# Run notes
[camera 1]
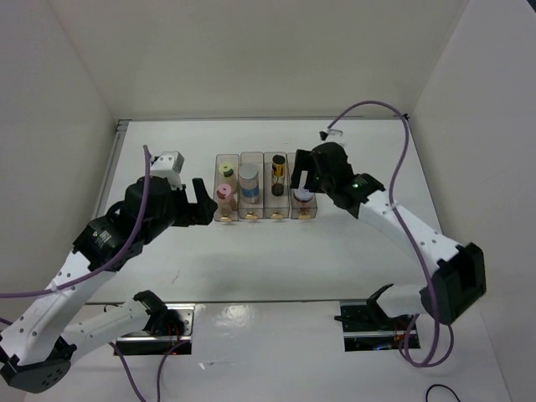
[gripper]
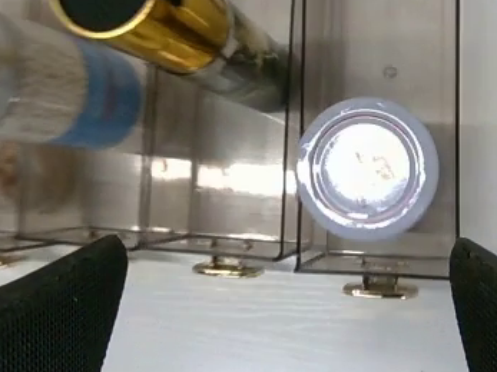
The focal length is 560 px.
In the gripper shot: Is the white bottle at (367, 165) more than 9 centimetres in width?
No
